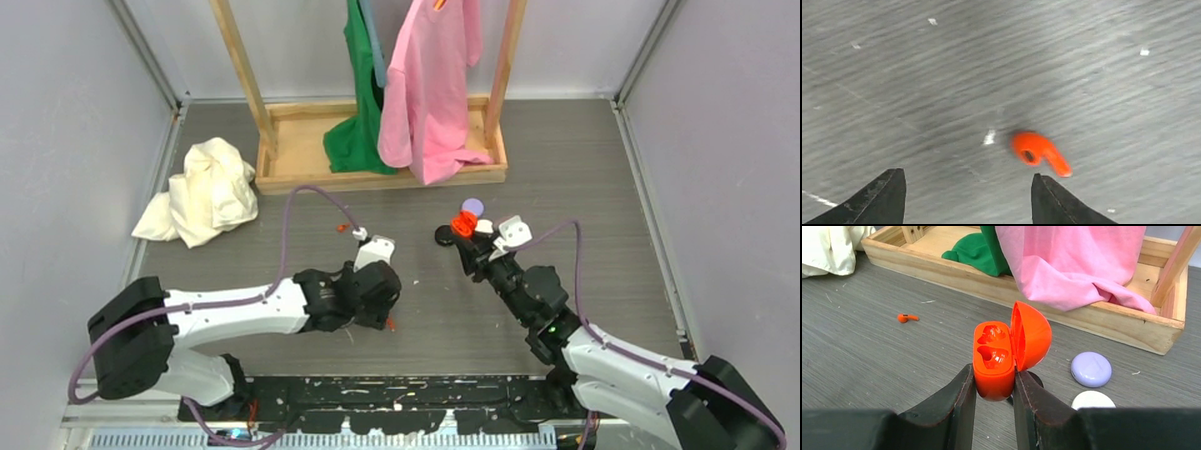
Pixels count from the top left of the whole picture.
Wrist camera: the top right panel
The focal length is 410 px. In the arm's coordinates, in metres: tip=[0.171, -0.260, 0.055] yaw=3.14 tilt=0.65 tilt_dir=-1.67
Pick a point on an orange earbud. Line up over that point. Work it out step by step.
Orange earbud: at (1038, 150)
Spot straight below the gripper: (960, 149)
Offset right in the image ≈ 0.036 m
Offset up in the image ≈ 0.000 m
Image right, in the arm's axes = (cos(yaw), sin(yaw)) = (cos(3.14), sin(3.14)) = (-1.000, 0.002)
Image up, in the arm's axes = (-sin(yaw), cos(yaw)) = (-0.002, -1.000)
Move = offset right · image right + offset up · image up = 0.036 · (-1.000, 0.002) + 0.000 · (-0.002, -1.000) = (-0.036, 0.000) m
New position = tip + move = (0.171, -0.260) + (-0.036, 0.000) = (0.135, -0.260) m
Length of the move = √((-0.036)² + 0.000²) = 0.036 m
Lined up before moving (within 0.02 m)? 0.036 ≥ 0.02, so no
